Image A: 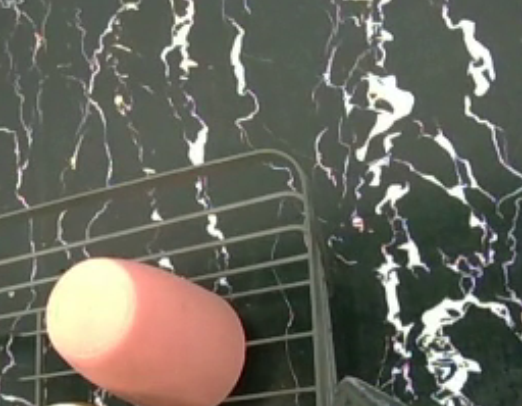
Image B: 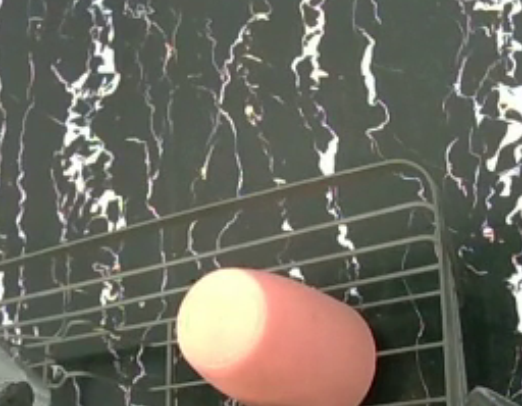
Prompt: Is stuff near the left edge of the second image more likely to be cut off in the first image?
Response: Yes

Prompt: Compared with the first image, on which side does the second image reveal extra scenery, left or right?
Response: Left

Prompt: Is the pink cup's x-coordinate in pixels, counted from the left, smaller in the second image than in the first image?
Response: No

